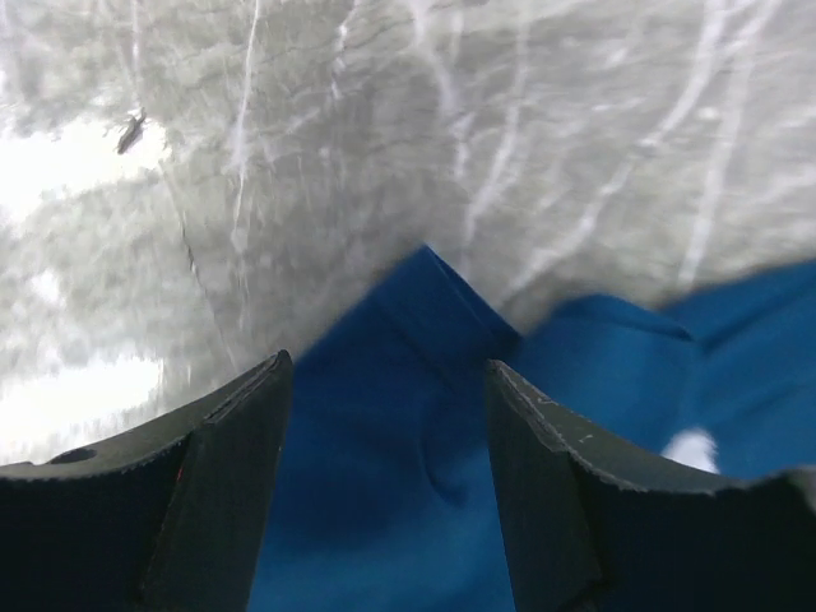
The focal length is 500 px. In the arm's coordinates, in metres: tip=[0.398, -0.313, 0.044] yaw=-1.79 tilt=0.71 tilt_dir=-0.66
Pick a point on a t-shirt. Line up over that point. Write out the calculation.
T-shirt: pixel (422, 319)
Spot straight below the gripper: (363, 342)
Gap right in the picture ≈ 0.021 m
Gap up in the picture ≈ 0.007 m
Picture right, in the arm's axes = (cos(yaw), sin(yaw)) = (cos(-1.79), sin(-1.79)) = (-0.217, -0.976)
Picture up, in the arm's axes = (-sin(yaw), cos(yaw)) = (0.976, -0.217)
Move = gap right × picture right + gap up × picture up = 0.021 × (-0.217, -0.976) + 0.007 × (0.976, -0.217) = (0.002, -0.022) m
New position = tip + move = (0.398, -0.313) + (0.002, -0.022) = (0.400, -0.335) m
Distance to move = √(0.002² + (-0.022)²) = 0.022 m
Lined up before the move (within 0.02 m)? 0.022 ≥ 0.02, so no
